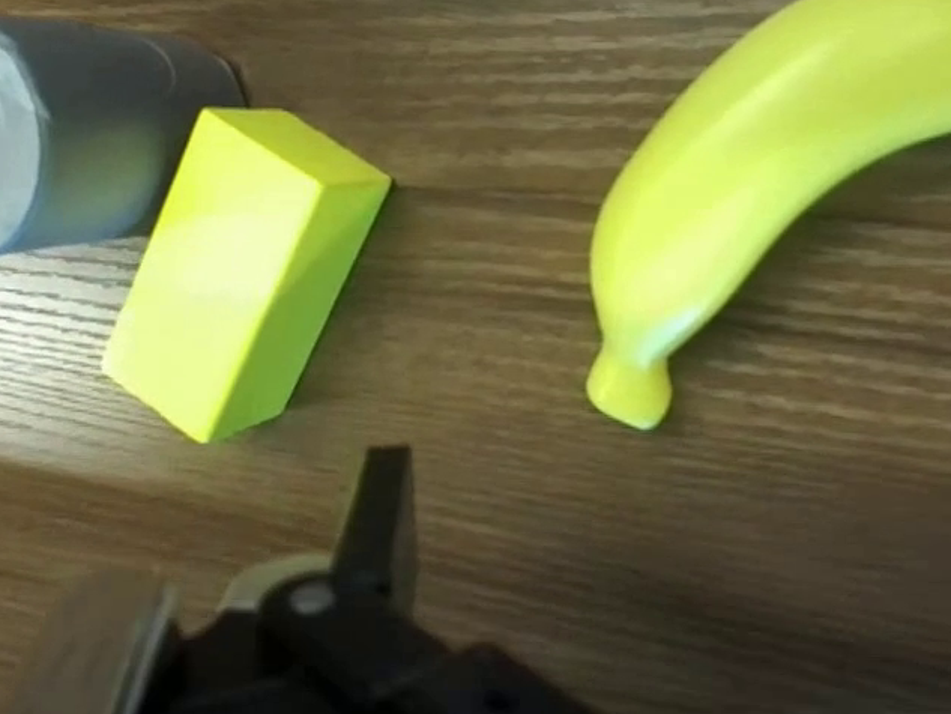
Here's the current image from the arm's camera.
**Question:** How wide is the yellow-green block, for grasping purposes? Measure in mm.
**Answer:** 39

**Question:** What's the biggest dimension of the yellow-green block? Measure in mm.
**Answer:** 67

